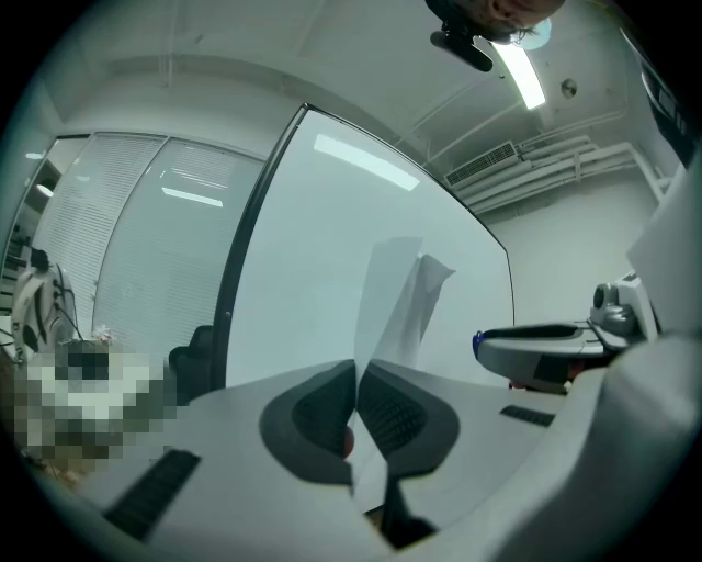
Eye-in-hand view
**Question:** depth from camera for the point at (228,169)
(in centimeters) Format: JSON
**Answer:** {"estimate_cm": 92.6}

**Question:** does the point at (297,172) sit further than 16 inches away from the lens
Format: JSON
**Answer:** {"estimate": false}

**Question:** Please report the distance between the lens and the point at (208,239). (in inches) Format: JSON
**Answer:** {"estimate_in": 32.6}

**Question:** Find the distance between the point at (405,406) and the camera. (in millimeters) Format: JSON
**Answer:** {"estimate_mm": 64}

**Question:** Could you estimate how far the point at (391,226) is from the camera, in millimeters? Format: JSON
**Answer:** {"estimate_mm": 310}

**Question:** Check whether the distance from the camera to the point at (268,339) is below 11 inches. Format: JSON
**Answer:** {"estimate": true}

